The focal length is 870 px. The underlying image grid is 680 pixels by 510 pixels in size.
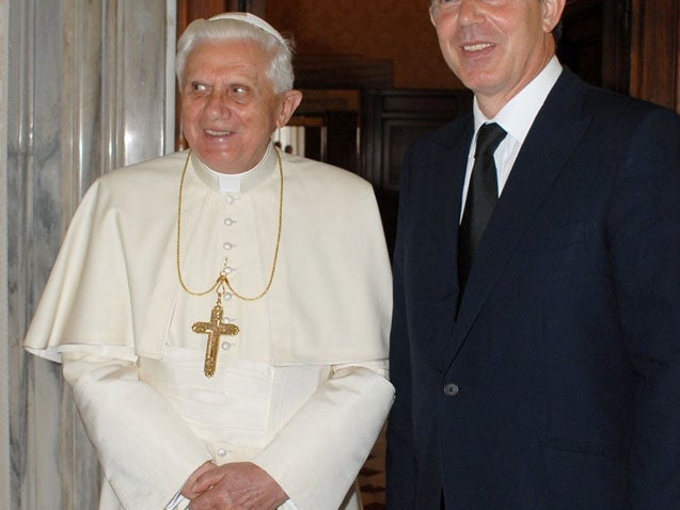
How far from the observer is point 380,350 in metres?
2.19

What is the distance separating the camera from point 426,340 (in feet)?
5.66

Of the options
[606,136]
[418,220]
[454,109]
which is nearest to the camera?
[606,136]

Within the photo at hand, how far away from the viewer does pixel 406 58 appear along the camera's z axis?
9.96 metres

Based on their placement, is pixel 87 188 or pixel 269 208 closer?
pixel 269 208

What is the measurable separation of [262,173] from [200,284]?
0.33 metres

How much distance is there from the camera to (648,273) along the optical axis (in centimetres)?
139

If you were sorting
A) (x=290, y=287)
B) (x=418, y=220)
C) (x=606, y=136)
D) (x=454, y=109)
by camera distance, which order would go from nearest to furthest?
(x=606, y=136) < (x=418, y=220) < (x=290, y=287) < (x=454, y=109)

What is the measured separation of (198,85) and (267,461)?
0.89 metres

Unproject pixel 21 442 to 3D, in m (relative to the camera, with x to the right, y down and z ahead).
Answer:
(-1.06, 0.62, 2.99)

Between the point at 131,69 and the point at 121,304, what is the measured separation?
104 centimetres

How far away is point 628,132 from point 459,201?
0.40m

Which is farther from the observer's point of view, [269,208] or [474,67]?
[269,208]

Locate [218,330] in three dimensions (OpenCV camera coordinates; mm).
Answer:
(-288, 178, 2099)

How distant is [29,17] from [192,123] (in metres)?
1.16

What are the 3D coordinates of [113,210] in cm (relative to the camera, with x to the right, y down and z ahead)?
(-56, -11, 221)

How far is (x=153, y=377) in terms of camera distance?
216 cm

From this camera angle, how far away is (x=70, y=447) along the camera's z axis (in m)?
2.92

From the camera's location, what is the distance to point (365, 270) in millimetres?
2228

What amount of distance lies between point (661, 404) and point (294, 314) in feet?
3.26

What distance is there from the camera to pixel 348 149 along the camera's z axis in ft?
32.6

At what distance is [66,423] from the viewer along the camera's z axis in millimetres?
2920

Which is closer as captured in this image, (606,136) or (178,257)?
(606,136)
